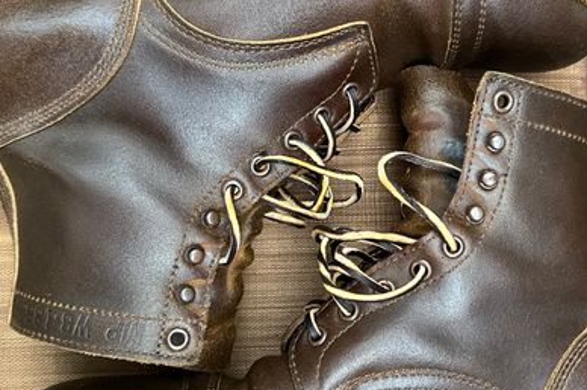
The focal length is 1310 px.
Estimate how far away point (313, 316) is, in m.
0.576
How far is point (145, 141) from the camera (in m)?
0.558
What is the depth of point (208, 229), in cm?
56.2
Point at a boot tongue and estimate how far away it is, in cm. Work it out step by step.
Pixel: (433, 136)
Edges: (422, 235), (437, 68)
Size in the image = sqrt((437 - 422)**2 + (235 - 68)**2) = 168 px
Real size ~ 7.4 cm
Distance = focal length * real size / size in the image = 1310 * 7.4 / 168 = 57.7 cm
